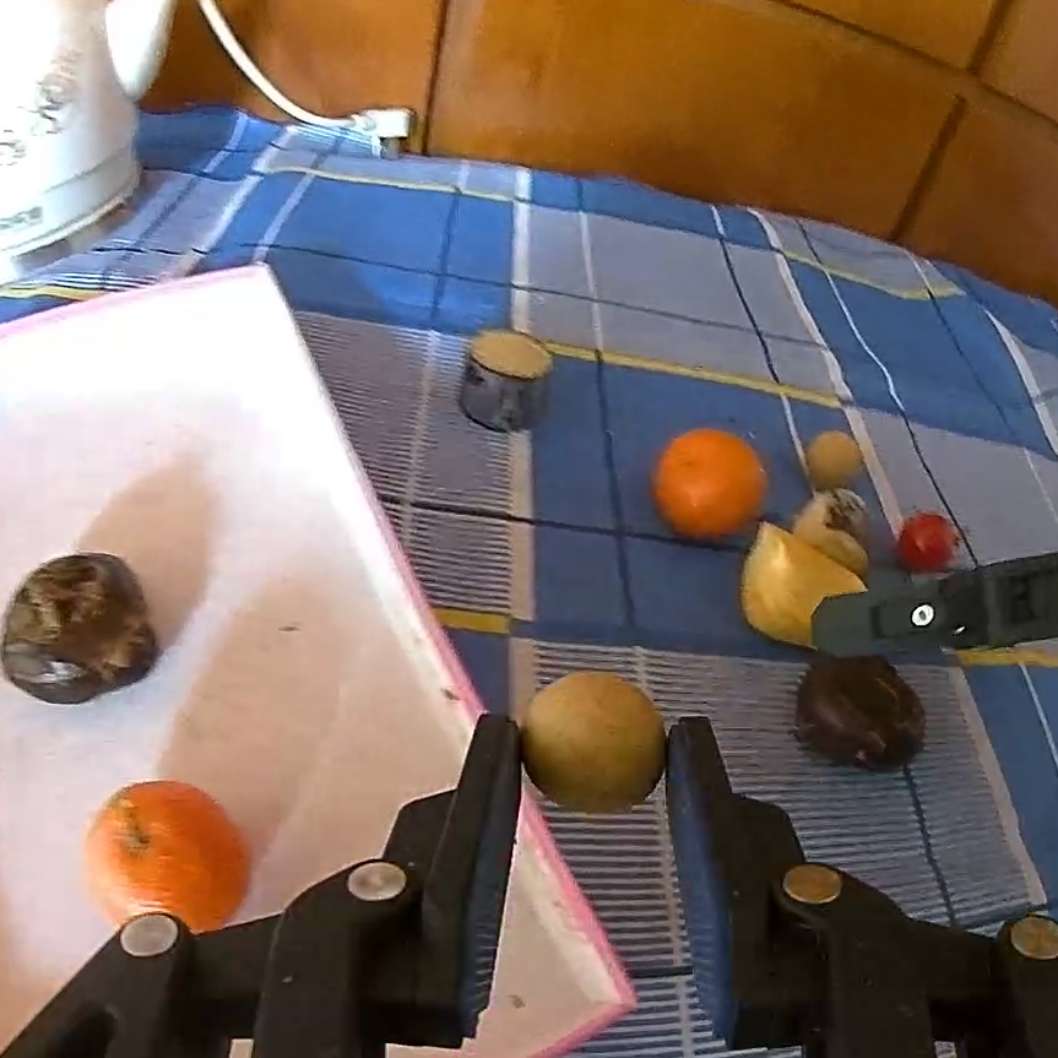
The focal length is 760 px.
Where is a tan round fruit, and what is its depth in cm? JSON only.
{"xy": [592, 743], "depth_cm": 10.8}
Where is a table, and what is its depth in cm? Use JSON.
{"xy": [841, 324], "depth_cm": 43.2}
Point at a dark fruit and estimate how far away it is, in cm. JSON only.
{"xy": [77, 627], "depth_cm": 16.5}
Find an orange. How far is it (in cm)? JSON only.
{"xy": [169, 853], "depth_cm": 13.1}
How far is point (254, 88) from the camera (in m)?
0.421
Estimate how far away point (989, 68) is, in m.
0.439
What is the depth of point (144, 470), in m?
0.233
